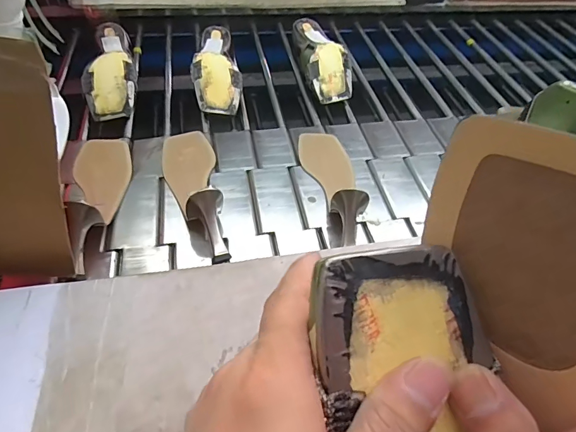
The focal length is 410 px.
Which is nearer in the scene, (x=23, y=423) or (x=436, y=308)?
(x=436, y=308)

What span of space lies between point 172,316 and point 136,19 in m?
0.77

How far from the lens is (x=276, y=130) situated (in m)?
0.69

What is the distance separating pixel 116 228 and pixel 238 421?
436 millimetres

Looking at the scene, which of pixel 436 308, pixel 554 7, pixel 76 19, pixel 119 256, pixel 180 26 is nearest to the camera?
pixel 436 308

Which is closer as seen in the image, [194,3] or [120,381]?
[120,381]

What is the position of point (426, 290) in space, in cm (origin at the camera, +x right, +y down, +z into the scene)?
(5.6, 3.0, 16.5)

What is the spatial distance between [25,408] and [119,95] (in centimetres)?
49.4

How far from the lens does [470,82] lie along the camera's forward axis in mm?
868

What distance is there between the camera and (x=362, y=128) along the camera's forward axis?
71.7 centimetres

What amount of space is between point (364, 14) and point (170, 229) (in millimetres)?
793

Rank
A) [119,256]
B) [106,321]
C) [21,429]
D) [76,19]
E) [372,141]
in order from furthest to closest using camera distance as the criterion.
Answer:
[76,19]
[372,141]
[119,256]
[106,321]
[21,429]

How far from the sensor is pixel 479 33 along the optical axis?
1015mm

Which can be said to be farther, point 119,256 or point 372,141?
point 372,141

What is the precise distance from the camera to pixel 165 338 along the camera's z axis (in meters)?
0.38

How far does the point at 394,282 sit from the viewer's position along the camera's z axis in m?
0.16

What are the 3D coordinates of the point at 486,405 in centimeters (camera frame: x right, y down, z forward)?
(7.4, 7.1, 15.2)

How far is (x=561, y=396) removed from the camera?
0.17m

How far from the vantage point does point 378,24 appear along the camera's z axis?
1.02m

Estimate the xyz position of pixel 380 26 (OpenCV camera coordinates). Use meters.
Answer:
(0.233, -0.478, 1.022)

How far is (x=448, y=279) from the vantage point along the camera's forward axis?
167 millimetres

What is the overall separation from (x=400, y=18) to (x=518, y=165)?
104.1 cm

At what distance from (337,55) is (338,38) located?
22.7 centimetres
